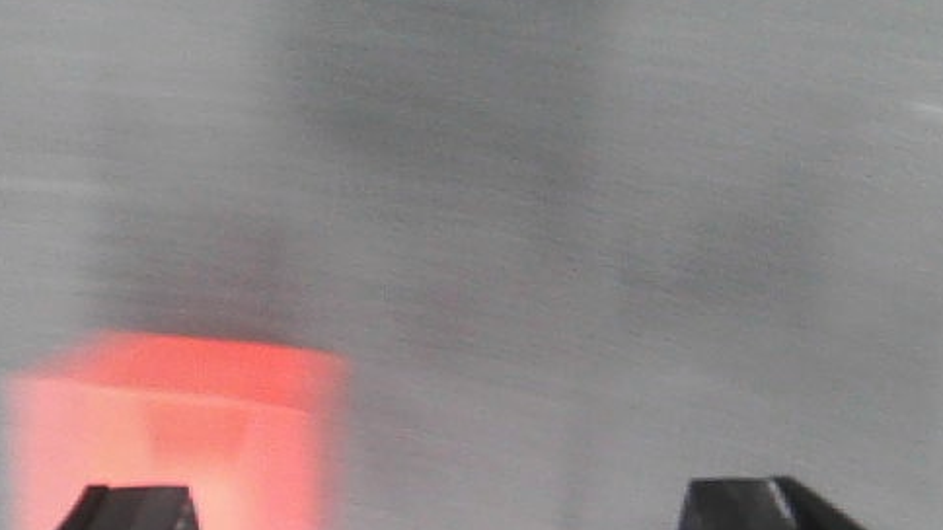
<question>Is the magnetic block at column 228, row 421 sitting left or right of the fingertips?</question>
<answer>left</answer>
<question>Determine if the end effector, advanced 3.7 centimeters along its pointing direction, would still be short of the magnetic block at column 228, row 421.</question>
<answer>yep</answer>
